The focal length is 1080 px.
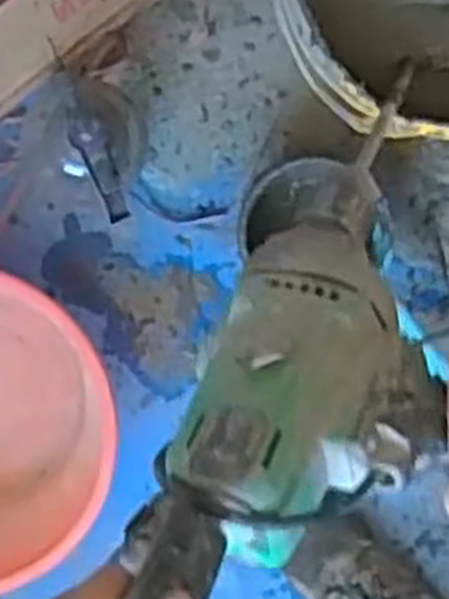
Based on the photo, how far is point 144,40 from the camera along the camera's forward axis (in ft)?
3.77

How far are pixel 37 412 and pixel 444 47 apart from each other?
1.989ft

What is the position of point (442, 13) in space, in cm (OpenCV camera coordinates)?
(18.1, -23.5, 87.6)

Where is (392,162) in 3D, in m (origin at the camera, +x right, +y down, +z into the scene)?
(0.184, -0.150, 1.186)

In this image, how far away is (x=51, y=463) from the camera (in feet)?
3.98

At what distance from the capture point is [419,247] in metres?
1.19

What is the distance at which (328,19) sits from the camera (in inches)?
33.48

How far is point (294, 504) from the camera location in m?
0.57

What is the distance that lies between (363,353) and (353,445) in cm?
5.2

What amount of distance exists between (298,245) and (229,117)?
1.766 feet

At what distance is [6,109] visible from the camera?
1141 millimetres

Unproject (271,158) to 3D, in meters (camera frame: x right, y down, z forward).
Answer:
(0.052, -0.156, 1.190)

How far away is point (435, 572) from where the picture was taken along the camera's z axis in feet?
4.03

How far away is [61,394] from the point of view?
120.5 cm

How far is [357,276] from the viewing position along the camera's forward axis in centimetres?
65.0
